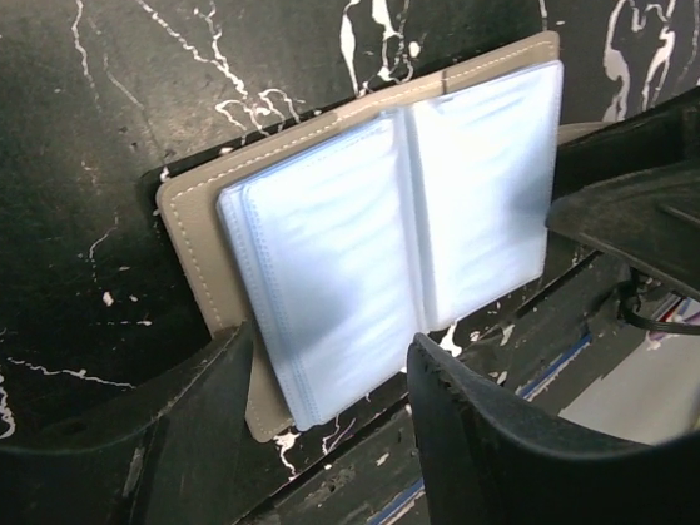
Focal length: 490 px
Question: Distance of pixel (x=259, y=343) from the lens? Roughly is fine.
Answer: 15 centimeters.

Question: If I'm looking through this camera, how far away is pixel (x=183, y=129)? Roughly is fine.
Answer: 12 centimeters.

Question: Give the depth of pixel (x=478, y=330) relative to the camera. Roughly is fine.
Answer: 25 centimeters.

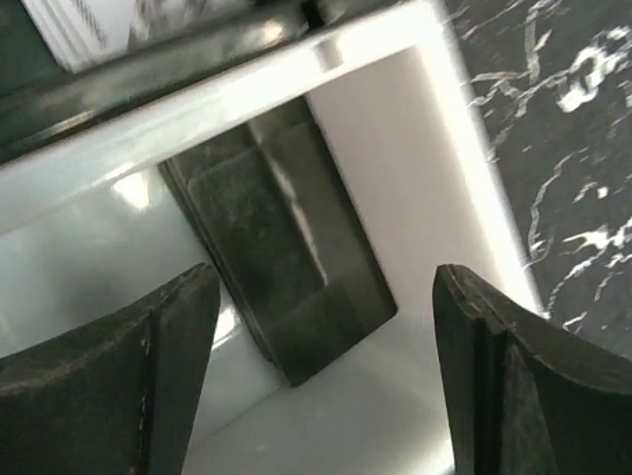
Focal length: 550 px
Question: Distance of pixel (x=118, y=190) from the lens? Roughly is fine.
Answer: 18 centimeters.

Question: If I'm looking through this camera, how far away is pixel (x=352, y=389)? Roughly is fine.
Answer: 20 centimeters.

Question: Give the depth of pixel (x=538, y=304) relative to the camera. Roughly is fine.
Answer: 27 centimeters.

